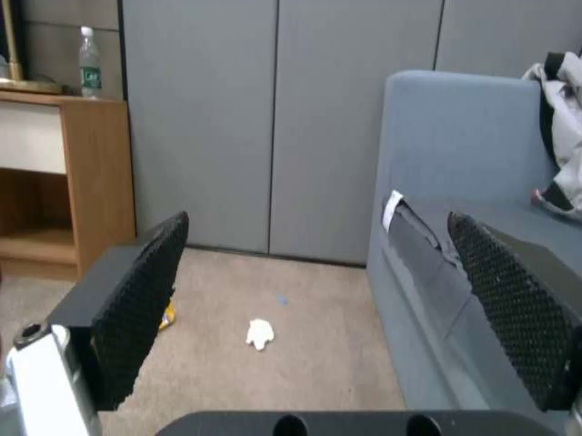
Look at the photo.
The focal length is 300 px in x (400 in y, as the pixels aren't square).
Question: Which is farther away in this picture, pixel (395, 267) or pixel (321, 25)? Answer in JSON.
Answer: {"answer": "pixel (321, 25)"}

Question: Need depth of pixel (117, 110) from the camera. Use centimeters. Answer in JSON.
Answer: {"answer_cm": 107.6}

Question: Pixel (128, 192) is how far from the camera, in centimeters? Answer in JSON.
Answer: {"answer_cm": 118.0}

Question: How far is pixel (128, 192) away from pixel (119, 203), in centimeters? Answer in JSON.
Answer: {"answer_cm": 6.6}

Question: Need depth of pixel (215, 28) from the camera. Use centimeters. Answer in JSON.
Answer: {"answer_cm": 104.0}

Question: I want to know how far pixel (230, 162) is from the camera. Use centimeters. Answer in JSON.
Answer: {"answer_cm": 115.0}

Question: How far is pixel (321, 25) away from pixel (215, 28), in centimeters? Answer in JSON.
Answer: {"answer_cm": 36.9}

